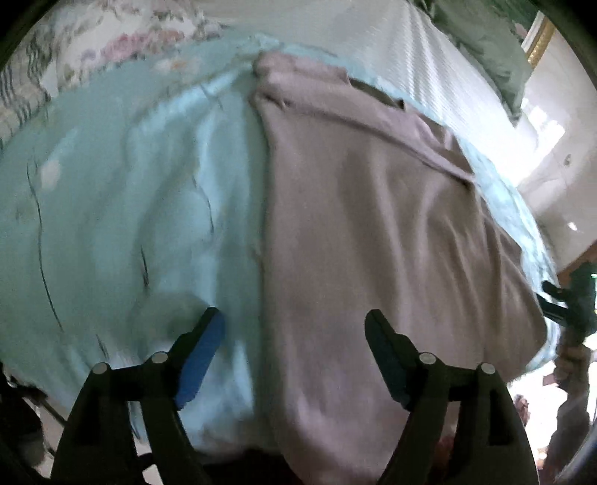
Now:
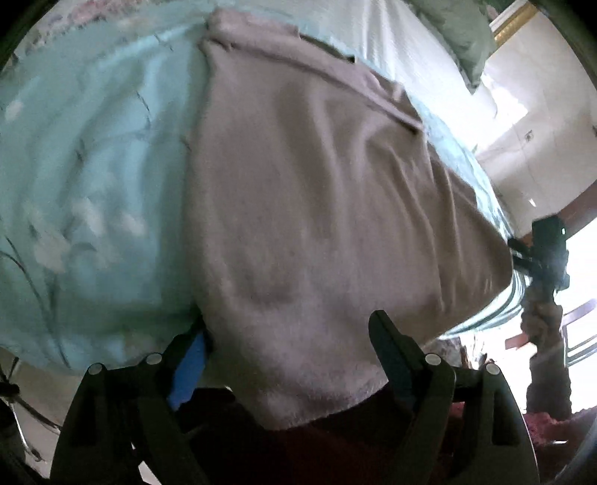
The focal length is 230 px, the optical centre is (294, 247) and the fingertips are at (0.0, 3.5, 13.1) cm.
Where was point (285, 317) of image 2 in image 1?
[343, 416]
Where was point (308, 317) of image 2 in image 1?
[362, 413]
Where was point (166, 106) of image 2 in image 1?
[228, 198]
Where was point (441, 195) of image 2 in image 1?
[493, 266]
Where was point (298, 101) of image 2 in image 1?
[361, 177]
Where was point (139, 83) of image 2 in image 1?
[193, 161]
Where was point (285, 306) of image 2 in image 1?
[344, 407]
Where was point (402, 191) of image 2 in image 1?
[458, 275]
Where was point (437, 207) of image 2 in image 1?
[489, 283]
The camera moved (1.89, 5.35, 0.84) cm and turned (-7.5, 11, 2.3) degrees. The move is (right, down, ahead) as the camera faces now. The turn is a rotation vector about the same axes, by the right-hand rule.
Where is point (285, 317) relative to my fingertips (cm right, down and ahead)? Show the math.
Same point in image 1: (343, 416)
Lens distortion: too large to triangulate
Estimated depth ≈ 10.9 cm
Right of the camera = (x − centre x) × depth ÷ focal length = (285 − 294) × 10.9 ÷ 230 = -0.4 cm
Down from the camera = (y − centre y) × depth ÷ focal length = (317 − 247) × 10.9 ÷ 230 = 3.3 cm
From the fingertips = (right, down, depth) − fingertips = (-0.4, 3.3, 10.9) − (0.0, 3.5, 13.1) = (-0.4, -0.2, -2.2) cm
Between the fingers? yes
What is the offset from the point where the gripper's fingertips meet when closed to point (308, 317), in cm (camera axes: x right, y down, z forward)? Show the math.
Same point in image 1: (362, 413)
Lens distortion: too large to triangulate
Estimated depth ≈ 11.6 cm
Right of the camera = (x − centre x) × depth ÷ focal length = (308 − 294) × 11.6 ÷ 230 = 0.7 cm
Down from the camera = (y − centre y) × depth ÷ focal length = (317 − 247) × 11.6 ÷ 230 = 3.5 cm
From the fingertips = (right, down, depth) − fingertips = (0.7, 3.5, 11.6) − (0.0, 3.5, 13.1) = (0.7, 0.0, -1.5) cm
Between the fingers? yes
